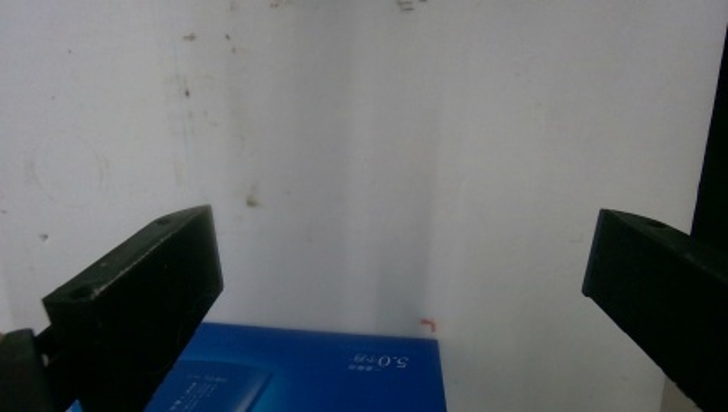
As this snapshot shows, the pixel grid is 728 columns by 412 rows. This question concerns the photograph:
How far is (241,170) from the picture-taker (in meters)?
0.231

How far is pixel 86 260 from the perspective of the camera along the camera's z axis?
257 millimetres

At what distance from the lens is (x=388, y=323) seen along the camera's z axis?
9.50 inches

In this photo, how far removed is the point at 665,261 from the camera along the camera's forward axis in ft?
0.235

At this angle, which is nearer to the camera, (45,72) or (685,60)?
(685,60)

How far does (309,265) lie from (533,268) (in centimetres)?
13.7

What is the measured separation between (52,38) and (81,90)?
0.033 m

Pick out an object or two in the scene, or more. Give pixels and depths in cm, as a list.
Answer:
- box [327, 368]: 20.7 cm

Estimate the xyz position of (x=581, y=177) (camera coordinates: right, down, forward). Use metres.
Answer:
(0.123, -0.016, 0.211)

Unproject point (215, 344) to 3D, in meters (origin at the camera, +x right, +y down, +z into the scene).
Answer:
(-0.092, 0.085, 0.229)

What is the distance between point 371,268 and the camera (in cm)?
23.5

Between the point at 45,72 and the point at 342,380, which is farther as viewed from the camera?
the point at 45,72

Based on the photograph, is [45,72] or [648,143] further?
[45,72]

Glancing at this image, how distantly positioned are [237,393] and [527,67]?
228 mm

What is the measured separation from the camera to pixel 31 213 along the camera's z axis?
254 millimetres

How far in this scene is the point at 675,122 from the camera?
0.200 metres

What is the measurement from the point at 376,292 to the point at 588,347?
13.6 cm

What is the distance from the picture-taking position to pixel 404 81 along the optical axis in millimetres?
210
